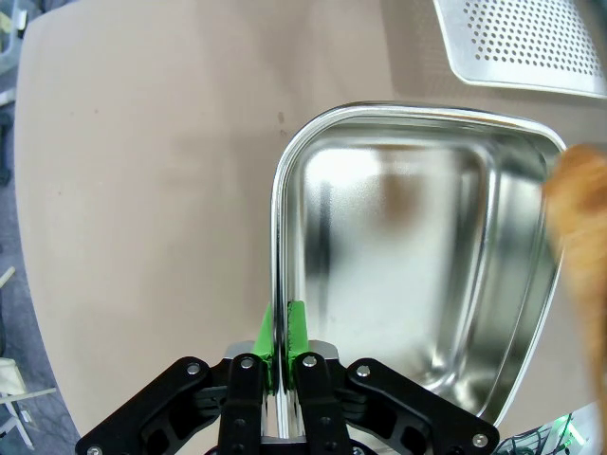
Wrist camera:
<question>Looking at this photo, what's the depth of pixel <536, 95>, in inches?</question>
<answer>Somewhere near 11.6 inches.</answer>
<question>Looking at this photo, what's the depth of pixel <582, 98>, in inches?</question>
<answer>Somewhere near 11.6 inches.</answer>
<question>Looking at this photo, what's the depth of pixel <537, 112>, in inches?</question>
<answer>Somewhere near 11.7 inches.</answer>
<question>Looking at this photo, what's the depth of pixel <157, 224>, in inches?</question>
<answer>Somewhere near 12.2 inches.</answer>
